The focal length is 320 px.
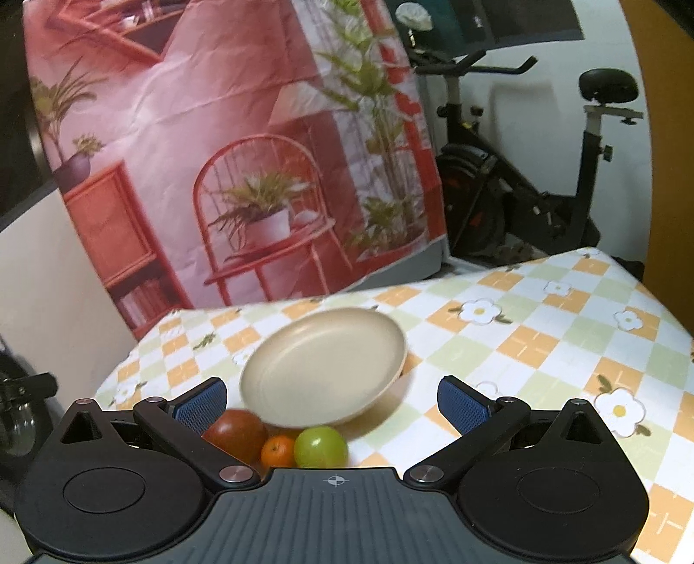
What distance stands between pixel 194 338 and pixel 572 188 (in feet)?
4.627

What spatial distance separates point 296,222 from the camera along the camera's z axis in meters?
0.998

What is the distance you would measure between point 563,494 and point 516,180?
1235 millimetres

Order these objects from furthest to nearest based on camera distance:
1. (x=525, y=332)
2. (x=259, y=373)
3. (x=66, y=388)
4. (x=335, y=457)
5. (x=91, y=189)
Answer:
(x=66, y=388) → (x=91, y=189) → (x=259, y=373) → (x=525, y=332) → (x=335, y=457)

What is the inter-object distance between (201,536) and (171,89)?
99.1cm

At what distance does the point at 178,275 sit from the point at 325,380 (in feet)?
2.255

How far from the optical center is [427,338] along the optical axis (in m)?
0.374

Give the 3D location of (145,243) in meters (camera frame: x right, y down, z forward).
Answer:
(-0.522, -0.168, 0.784)

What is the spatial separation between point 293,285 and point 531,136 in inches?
46.03

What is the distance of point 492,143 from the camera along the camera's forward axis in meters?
1.246

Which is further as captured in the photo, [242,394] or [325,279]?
[325,279]

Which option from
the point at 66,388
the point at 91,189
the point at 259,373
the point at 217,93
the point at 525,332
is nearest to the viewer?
the point at 525,332

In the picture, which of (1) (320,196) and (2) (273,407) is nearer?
(2) (273,407)

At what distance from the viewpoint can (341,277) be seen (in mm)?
1145

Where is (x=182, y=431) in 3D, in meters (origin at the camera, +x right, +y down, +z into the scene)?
(-0.038, 0.032, 0.071)

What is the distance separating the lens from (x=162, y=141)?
717 millimetres

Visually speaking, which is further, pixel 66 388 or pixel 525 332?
pixel 66 388

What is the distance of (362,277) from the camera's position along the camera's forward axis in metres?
1.191

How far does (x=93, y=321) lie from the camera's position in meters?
1.005

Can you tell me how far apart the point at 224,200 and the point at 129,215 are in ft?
0.932

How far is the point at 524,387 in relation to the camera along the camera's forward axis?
0.863 feet

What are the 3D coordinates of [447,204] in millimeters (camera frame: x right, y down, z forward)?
(511, -438, 1323)

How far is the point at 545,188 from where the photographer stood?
1.112 meters
